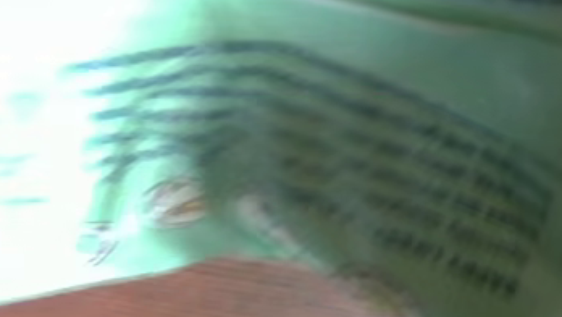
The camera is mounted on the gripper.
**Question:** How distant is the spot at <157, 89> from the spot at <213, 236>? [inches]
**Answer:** 1.4

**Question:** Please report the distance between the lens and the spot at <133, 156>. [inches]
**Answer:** 4.2

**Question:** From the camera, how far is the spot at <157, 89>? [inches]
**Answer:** 3.7

